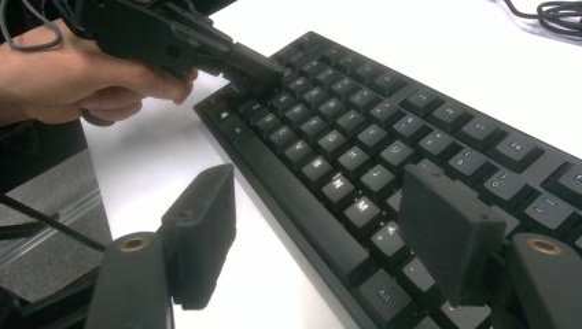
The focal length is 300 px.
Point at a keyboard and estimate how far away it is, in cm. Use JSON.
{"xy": [320, 140], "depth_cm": 18.3}
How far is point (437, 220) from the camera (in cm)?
7.9
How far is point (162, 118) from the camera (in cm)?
27.5
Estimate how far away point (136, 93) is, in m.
0.219
